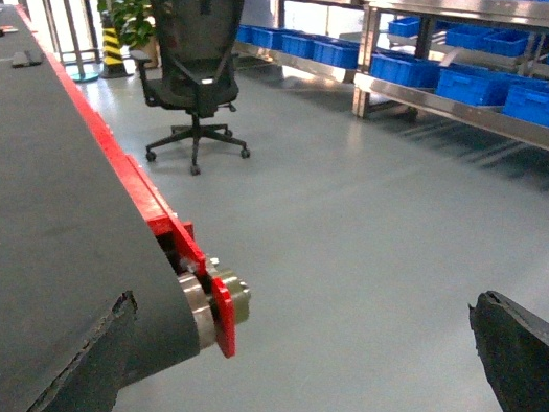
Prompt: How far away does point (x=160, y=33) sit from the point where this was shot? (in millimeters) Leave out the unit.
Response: 2060

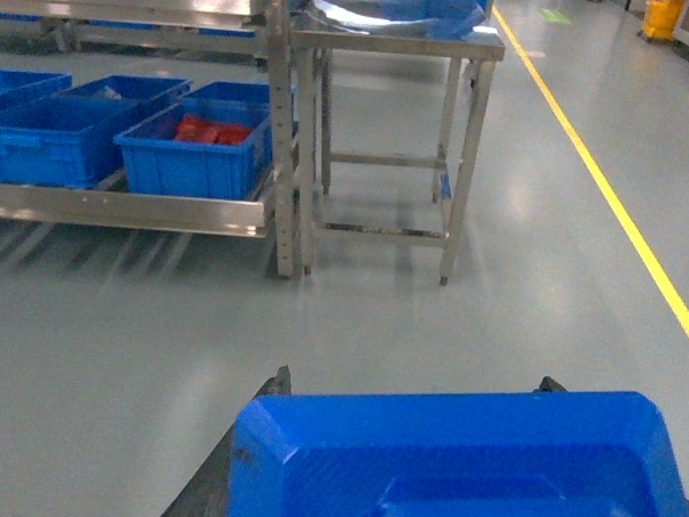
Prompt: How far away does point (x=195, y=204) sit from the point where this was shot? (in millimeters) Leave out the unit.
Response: 1495

